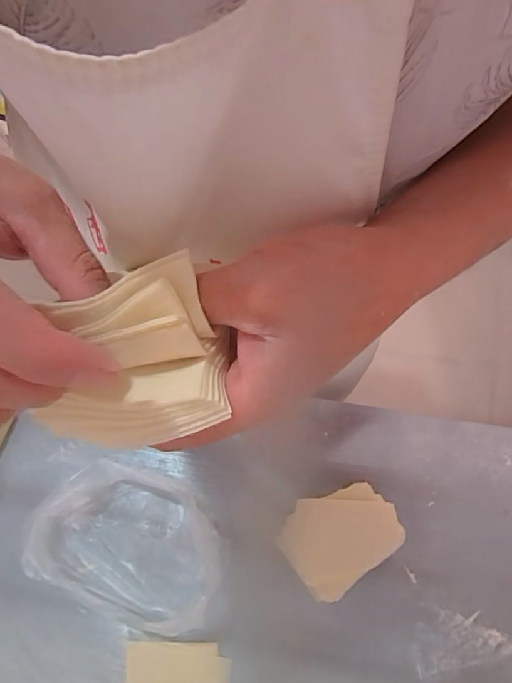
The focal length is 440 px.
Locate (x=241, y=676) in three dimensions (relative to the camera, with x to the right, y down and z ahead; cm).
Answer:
(-1.5, 37.1, 48.3)

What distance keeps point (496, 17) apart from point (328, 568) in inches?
19.40

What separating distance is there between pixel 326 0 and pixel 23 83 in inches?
3.57

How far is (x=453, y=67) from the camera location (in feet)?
0.626

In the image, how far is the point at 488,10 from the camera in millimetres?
169

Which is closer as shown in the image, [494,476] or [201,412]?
[201,412]

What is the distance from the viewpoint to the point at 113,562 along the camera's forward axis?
0.539 m

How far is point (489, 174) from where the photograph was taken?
0.729 feet

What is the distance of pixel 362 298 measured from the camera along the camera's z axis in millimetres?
175

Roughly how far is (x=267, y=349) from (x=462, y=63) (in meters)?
0.154

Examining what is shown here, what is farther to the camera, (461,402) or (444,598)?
(461,402)

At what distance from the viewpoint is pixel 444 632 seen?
1.577 feet

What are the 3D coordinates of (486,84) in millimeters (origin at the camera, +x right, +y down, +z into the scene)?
(113, -125, 209)

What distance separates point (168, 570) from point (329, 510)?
204 millimetres

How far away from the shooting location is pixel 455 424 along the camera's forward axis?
0.554 meters

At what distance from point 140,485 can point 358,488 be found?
0.273 meters

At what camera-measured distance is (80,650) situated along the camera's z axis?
1.692 feet

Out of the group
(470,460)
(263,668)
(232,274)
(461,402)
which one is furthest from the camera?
(461,402)

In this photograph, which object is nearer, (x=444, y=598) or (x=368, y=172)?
(x=368, y=172)

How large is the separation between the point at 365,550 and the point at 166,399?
1.322 ft

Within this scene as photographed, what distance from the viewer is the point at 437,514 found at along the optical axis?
517 mm

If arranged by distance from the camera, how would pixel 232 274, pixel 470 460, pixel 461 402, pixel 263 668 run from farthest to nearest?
pixel 461 402, pixel 470 460, pixel 263 668, pixel 232 274

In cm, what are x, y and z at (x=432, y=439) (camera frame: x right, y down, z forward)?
(22.7, 12.6, 54.5)
